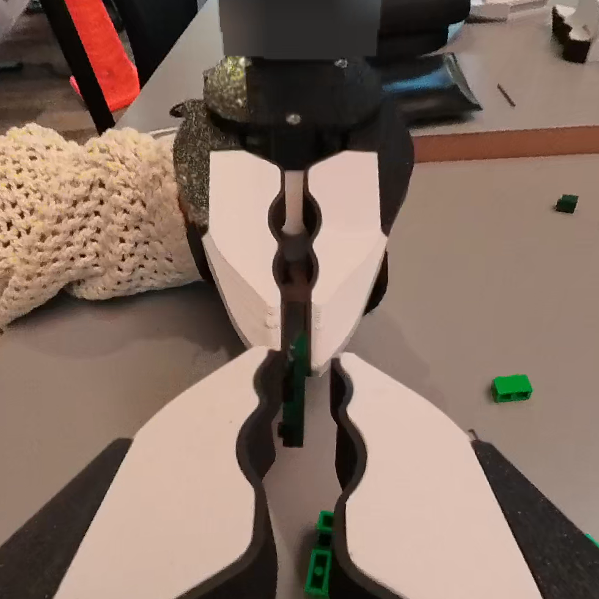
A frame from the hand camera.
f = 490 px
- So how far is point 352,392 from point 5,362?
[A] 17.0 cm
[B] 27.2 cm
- [B] 27.2 cm
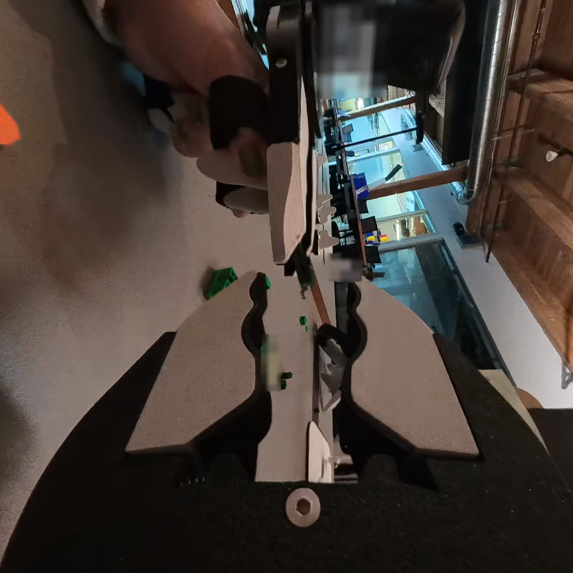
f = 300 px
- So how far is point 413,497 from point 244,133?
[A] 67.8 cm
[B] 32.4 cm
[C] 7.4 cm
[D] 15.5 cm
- [D] 15.5 cm
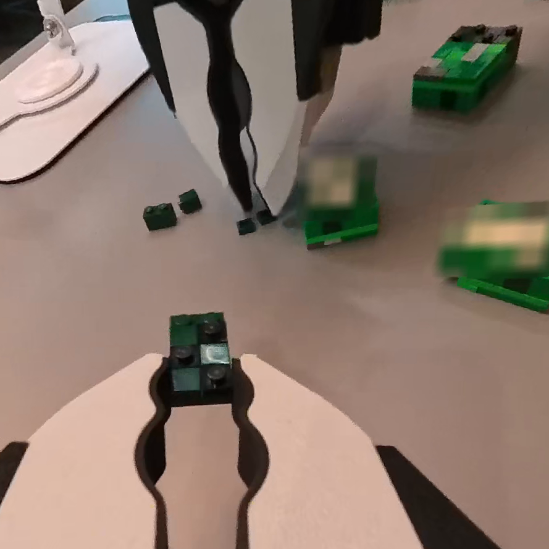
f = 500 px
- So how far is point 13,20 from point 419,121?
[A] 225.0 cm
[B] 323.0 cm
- [B] 323.0 cm
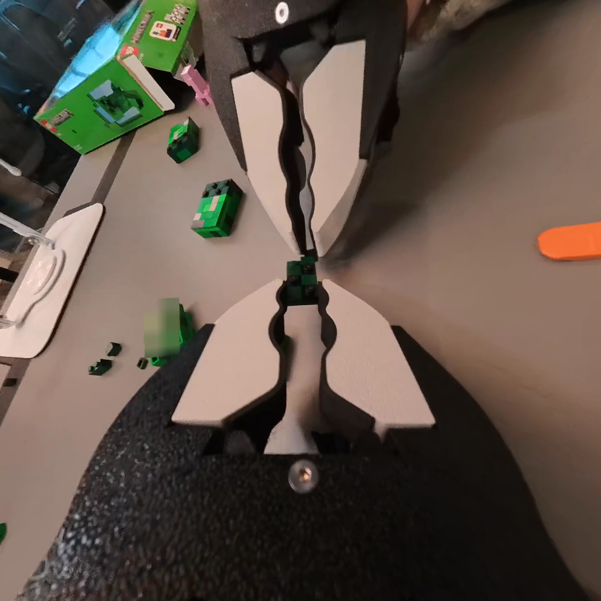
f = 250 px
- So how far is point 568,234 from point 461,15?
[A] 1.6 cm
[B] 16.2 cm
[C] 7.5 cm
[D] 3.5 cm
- [B] 16.2 cm
